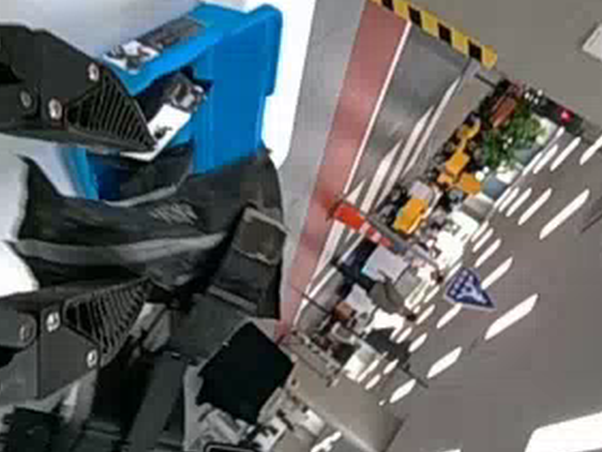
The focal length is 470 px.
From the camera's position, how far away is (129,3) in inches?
14.83

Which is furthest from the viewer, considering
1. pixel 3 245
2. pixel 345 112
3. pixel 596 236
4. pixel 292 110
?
pixel 596 236

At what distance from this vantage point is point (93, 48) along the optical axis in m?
0.38

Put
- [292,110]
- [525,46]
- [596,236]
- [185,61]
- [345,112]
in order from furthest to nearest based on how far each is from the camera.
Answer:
[596,236], [345,112], [525,46], [292,110], [185,61]

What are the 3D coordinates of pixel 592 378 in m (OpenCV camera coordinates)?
(2.176, 1.136, 3.461)

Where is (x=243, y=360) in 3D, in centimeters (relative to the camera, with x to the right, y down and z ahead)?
(-56.8, 133.0, 460.4)

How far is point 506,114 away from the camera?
27.323 ft

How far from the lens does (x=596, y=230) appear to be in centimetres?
512.3

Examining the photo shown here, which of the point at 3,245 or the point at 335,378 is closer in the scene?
the point at 3,245

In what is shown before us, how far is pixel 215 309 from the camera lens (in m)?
0.21

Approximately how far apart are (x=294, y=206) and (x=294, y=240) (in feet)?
2.29

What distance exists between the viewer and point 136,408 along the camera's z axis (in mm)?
232

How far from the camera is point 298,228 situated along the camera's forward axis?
441.9 centimetres

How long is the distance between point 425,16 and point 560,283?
12.638 ft

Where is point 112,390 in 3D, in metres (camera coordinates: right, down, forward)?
(-0.099, 0.086, 0.244)

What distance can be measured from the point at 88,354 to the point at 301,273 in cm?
553.3

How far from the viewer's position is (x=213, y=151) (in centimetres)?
62.6

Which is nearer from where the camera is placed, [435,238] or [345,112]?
[345,112]

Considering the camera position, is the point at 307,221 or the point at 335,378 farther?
the point at 335,378

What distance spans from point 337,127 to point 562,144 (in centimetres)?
640.2

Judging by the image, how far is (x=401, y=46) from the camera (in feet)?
11.57

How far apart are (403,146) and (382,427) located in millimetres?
4065

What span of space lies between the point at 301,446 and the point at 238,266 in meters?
7.71
